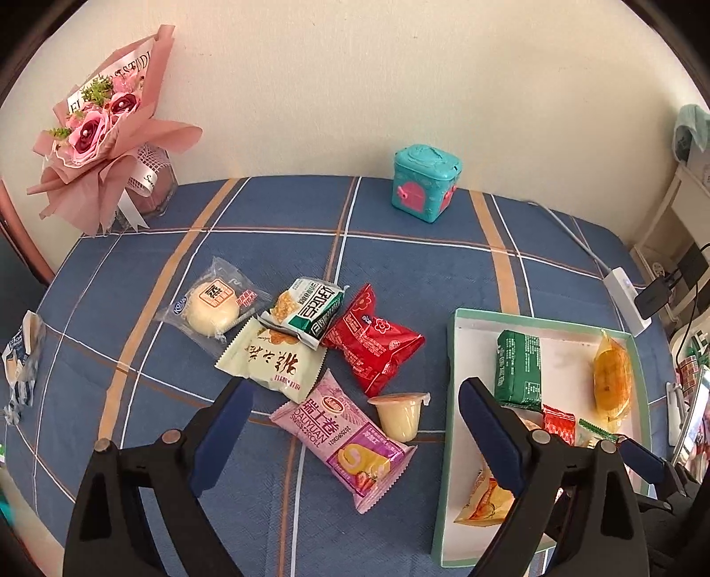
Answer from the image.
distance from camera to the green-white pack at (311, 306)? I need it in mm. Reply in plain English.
That's 245 millimetres.

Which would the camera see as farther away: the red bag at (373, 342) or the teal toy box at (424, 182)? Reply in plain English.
The farther one is the teal toy box.

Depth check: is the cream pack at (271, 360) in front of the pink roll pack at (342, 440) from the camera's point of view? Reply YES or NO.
NO

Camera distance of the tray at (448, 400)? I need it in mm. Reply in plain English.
The depth is 215 millimetres.

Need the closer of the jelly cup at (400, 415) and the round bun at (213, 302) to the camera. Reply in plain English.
The jelly cup, I think.

